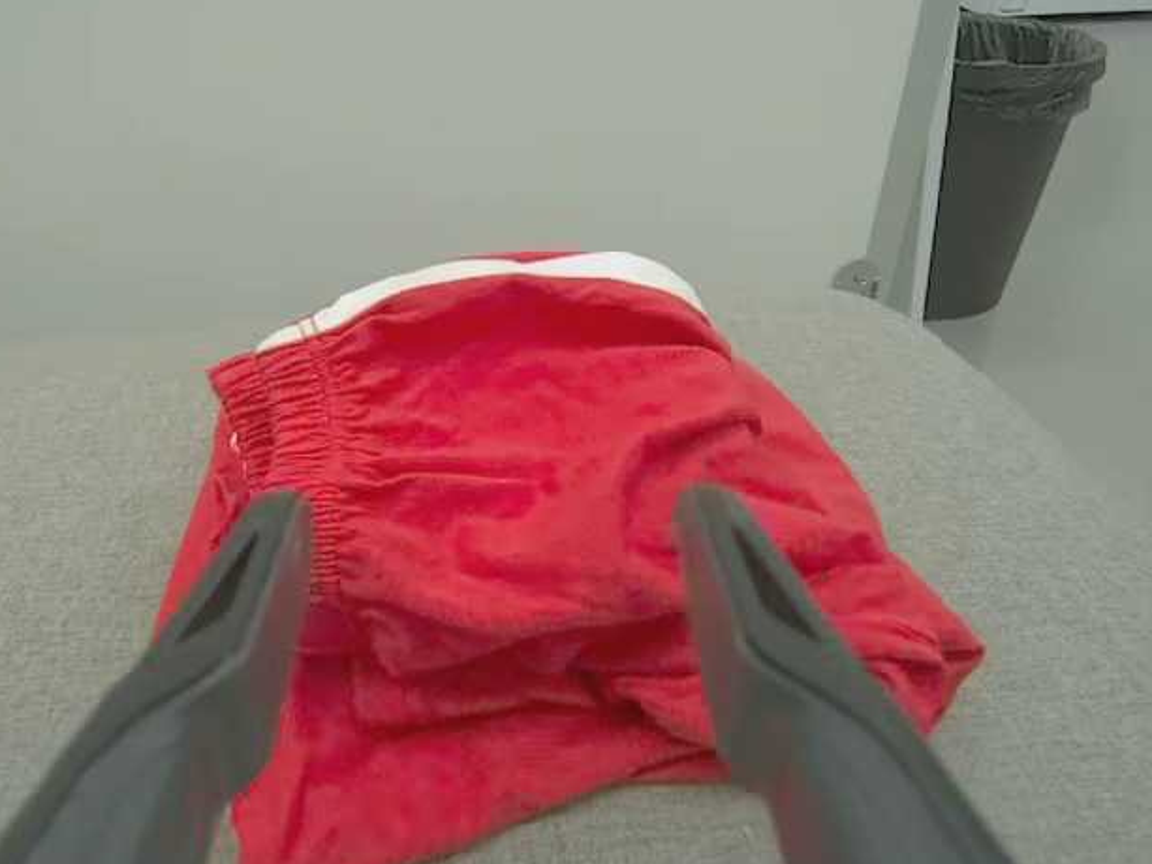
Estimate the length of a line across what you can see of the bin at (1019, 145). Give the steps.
Actual size ≈ 29.1 cm
Edge pixels: (1004, 288), (1033, 21)
Size in the image = √((1033 - 1004)² + (288 - 21)²) = 269 px
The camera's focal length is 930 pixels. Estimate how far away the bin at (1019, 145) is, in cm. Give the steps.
Distance = focal length · actual size / size in the image = 930 · 29.1 / 269 = 100.6 cm
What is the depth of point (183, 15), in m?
0.593
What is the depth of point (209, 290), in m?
0.704
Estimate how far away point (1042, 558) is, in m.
0.292
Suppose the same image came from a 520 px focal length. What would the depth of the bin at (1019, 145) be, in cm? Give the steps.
Distance = focal length · actual size / size in the image = 520 · 29.1 / 269 = 56.3 cm
